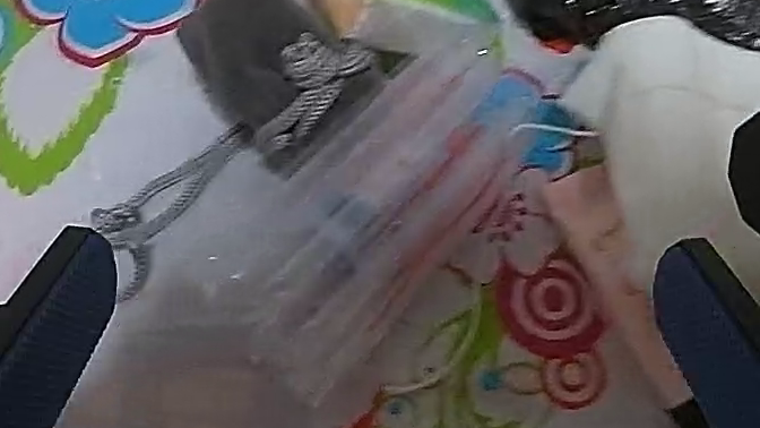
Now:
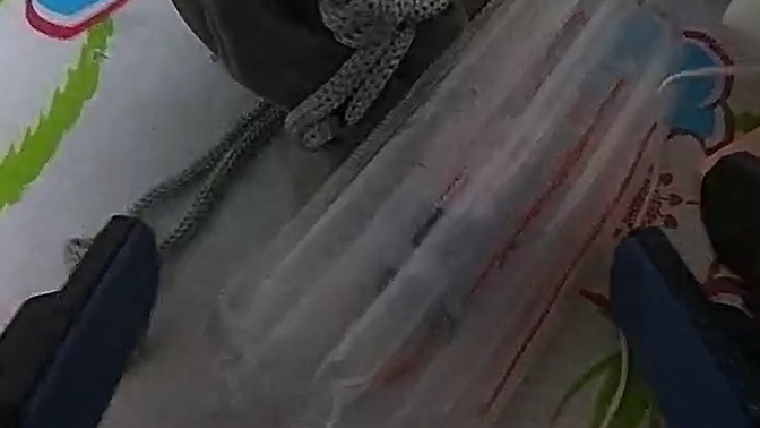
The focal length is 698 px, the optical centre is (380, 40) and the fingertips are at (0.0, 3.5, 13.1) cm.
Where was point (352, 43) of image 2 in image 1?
[302, 86]
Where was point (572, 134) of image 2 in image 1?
[441, 157]
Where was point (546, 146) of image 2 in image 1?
[423, 163]
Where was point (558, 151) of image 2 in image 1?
[430, 167]
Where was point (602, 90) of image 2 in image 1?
[465, 130]
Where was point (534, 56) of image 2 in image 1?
[422, 104]
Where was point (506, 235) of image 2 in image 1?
[387, 218]
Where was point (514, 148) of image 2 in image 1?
[400, 162]
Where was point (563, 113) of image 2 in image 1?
[438, 143]
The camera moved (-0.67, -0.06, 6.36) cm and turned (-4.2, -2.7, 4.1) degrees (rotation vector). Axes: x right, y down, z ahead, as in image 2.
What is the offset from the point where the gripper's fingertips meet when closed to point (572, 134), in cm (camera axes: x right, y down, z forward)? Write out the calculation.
Same point in image 1: (441, 157)
Lens distortion: small
Without the rotation = (441, 157) rotated by (4.2, 2.7, -4.1) degrees = (480, 100)
Disparity in x = 480 − 572 = -92 px
Pixels from centre = 480 − 380 = 100 px
Depth = (focal length × move right − pixels from centre × move ahead) / disparity = (698 × (-0.67) − 100 × 6.36) / (-92) = (-467.66 − 636) / (-92) = -1103.66 / (-92) = 12.0 cm
Right of the camera = (x − centre x) × depth / focal length = (572 − 380) × 12.0 / 698 = 3.3 cm
Down from the camera = (y − centre y) × depth / focal length = (134 − 40) × 12.0 / 698 = 1.6 cm
Offset = (right, down, depth) − fingertips = (3.3, 1.6, 12.0) − (0.0, 3.5, 13.1) = (3.3, -1.9, -1.1) cm
Between the fingers? no
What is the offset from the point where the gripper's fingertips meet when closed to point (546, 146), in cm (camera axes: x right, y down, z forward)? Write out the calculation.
Same point in image 1: (423, 163)
Lens distortion: small
Without the rotation = (423, 163) rotated by (4.2, 2.7, -4.1) degrees = (462, 107)
Disparity in x = 462 − 546 = -84 px
Pixels from centre = 462 − 380 = 82 px
Depth = (focal length × move right − pixels from centre × move ahead) / disparity = (698 × (-0.67) − 82 × 6.36) / (-84) = (-467.66 − 521.52) / (-84) = -989.18 / (-84) = 11.8 cm
Right of the camera = (x − centre x) × depth / focal length = (546 − 380) × 11.8 / 698 = 2.8 cm
Down from the camera = (y − centre y) × depth / focal length = (146 − 40) × 11.8 / 698 = 1.8 cm
Offset = (right, down, depth) − fingertips = (2.8, 1.8, 11.8) − (0.0, 3.5, 13.1) = (2.8, -1.7, -1.3) cm
Between the fingers? no
